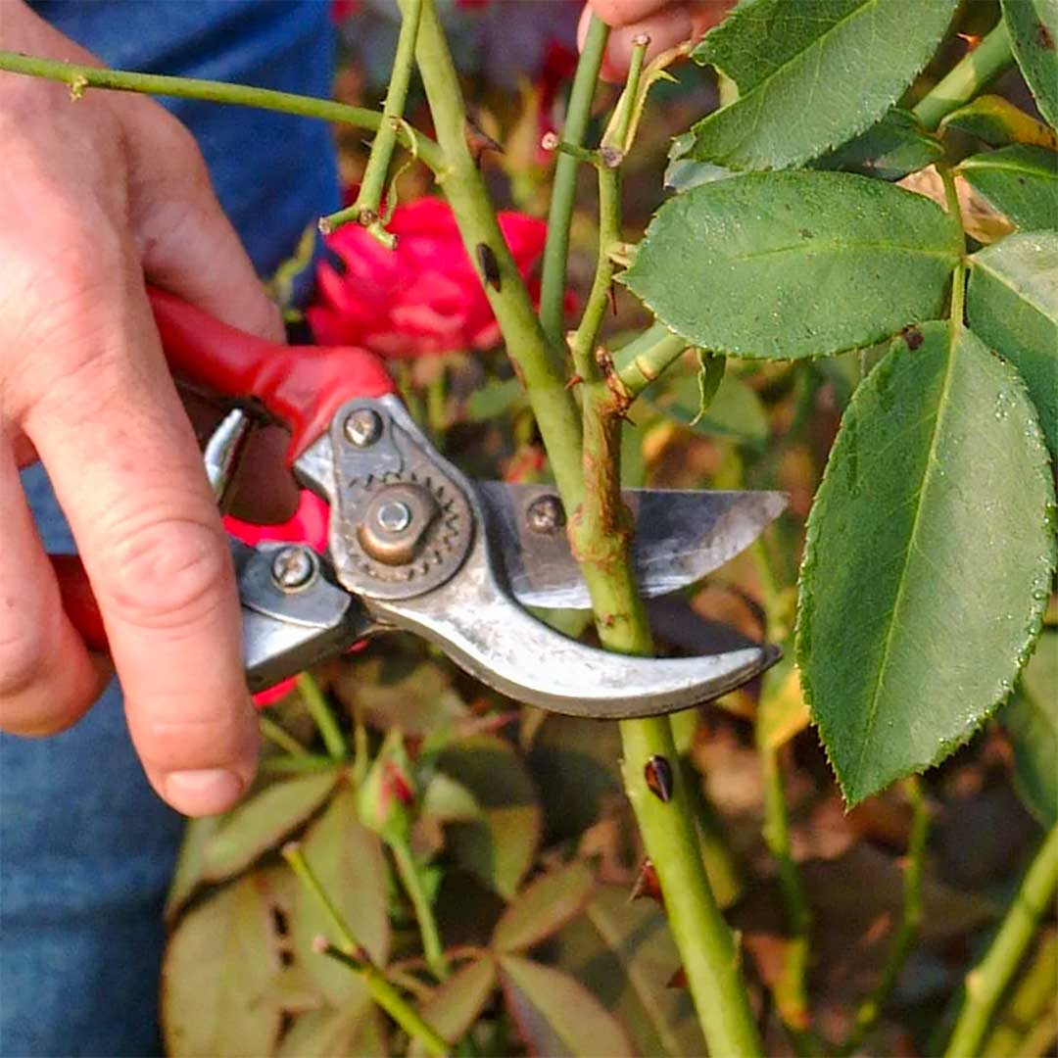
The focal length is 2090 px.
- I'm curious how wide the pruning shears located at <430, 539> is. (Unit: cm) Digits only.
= 6
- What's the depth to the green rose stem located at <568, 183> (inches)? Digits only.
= 15
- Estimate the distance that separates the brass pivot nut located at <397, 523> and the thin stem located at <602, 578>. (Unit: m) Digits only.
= 0.07
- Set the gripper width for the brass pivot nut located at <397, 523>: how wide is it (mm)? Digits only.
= 14
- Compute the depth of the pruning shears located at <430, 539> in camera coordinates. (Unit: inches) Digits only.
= 17
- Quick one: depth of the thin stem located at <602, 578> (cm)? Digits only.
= 39
